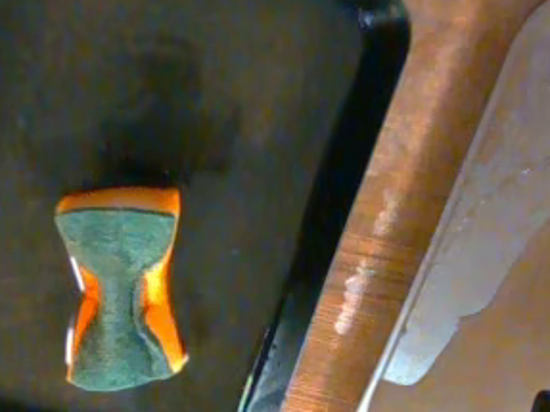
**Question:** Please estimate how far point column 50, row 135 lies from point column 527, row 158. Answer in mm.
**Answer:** 239

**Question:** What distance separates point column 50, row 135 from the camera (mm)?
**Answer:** 288

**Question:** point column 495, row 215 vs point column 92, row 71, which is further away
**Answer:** point column 495, row 215

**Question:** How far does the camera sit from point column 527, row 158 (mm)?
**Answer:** 329

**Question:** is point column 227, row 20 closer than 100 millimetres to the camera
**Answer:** no

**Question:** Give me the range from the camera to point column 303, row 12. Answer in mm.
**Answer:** 294

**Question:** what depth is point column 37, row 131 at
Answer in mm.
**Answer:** 287

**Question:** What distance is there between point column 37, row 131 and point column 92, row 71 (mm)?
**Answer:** 39

